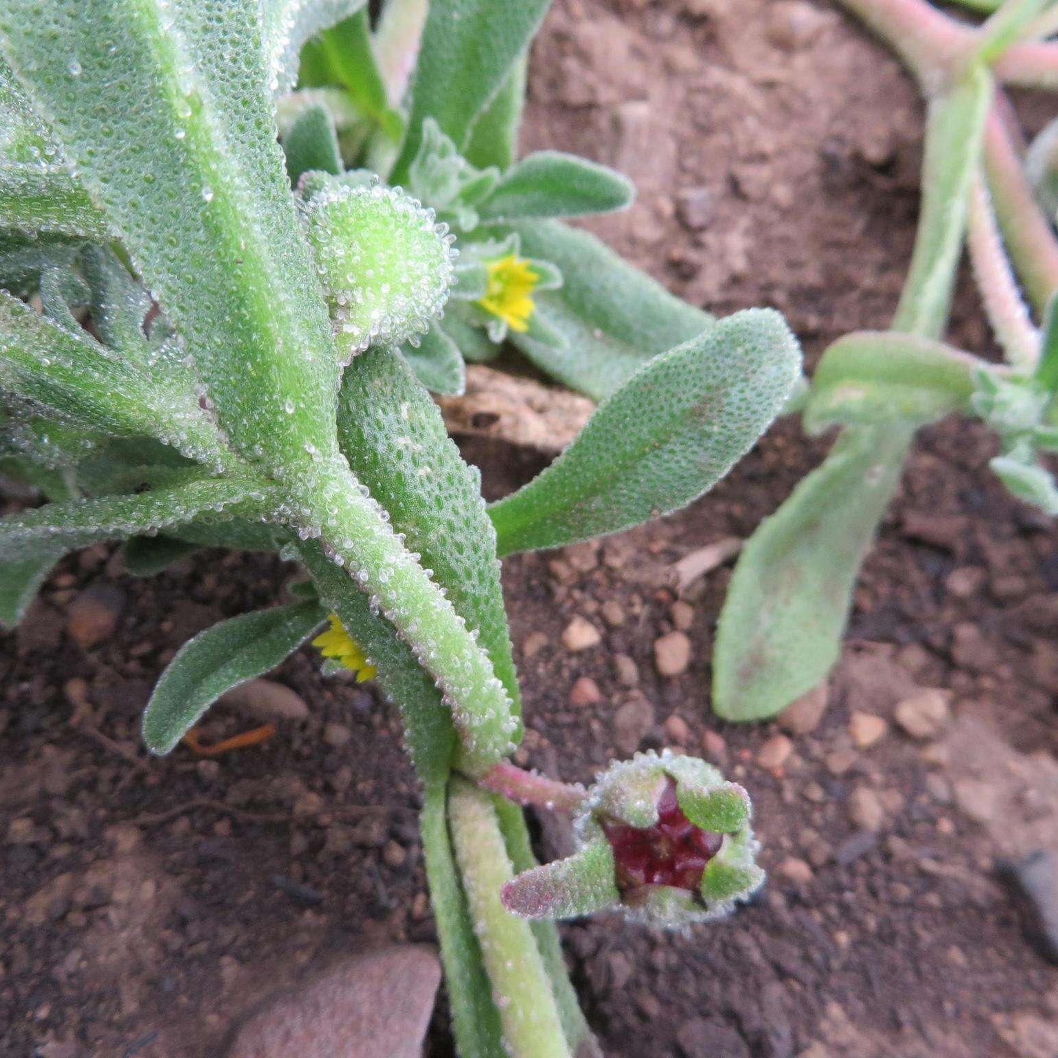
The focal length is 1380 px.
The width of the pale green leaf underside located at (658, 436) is 1.0 cm.
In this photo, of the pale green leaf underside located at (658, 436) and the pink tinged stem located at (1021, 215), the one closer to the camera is the pale green leaf underside.
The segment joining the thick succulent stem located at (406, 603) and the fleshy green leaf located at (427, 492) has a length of 0.8 cm.
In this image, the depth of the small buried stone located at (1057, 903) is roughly 12.3 cm.
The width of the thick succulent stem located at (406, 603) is 0.4 cm.
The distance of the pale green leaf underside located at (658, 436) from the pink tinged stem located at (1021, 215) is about 7.6 cm.
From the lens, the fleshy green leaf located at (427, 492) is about 9.7 cm away.
